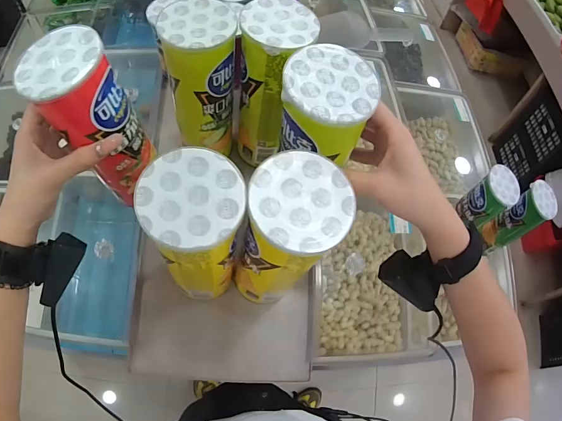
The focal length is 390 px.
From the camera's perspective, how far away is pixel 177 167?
245mm

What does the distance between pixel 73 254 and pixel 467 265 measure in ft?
1.184

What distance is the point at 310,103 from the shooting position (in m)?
0.254

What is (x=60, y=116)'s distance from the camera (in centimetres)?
24.4

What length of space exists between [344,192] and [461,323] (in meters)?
0.209

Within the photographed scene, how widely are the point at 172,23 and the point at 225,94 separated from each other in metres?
0.092

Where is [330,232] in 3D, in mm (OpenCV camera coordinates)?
(32, 13, 244)

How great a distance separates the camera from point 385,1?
46.55 inches

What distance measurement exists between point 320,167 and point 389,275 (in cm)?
15.9

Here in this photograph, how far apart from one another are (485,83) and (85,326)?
2539 mm

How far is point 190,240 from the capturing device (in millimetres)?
227

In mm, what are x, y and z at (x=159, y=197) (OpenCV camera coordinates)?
(-77, -8, 236)

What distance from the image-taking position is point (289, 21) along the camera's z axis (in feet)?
1.029

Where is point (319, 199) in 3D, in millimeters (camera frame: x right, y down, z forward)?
(25, -7, 251)

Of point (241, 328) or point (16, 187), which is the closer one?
point (16, 187)

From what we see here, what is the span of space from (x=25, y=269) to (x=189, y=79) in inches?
9.05

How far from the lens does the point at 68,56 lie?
0.222 meters

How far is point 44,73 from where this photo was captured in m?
0.217

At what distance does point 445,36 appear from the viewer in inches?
85.25
